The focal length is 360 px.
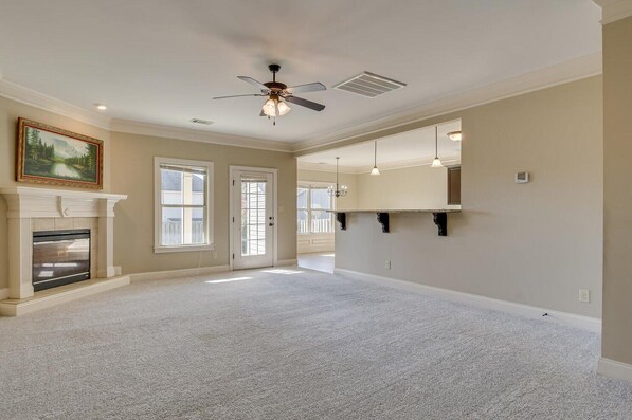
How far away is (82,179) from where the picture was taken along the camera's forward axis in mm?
5379

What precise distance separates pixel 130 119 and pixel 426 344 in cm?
545

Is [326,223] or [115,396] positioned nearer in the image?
[115,396]

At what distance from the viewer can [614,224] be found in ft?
8.13

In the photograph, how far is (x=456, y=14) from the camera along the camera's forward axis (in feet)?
8.84

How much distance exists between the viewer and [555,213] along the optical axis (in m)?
3.71

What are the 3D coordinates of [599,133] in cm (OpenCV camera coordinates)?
(268, -72, 339)

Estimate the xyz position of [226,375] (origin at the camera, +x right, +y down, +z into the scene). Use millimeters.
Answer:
(-636, 1167, 2581)

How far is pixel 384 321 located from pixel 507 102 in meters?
2.82

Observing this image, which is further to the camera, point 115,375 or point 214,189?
point 214,189

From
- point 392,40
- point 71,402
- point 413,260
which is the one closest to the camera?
point 71,402

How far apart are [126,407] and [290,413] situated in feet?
3.20

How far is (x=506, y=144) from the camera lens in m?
4.10

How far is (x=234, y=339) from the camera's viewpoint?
10.8 ft

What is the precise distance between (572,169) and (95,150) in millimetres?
6302

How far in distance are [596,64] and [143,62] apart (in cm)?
438

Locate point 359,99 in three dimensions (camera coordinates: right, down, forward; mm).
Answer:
(574, -1457, 4766)

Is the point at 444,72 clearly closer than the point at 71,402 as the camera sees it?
No

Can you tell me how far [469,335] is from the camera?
3.35m

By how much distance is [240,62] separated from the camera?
11.7 feet

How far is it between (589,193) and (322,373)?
3.04 meters

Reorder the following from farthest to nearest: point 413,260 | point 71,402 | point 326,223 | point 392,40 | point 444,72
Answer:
point 326,223 → point 413,260 → point 444,72 → point 392,40 → point 71,402

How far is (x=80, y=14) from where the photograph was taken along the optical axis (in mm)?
2712
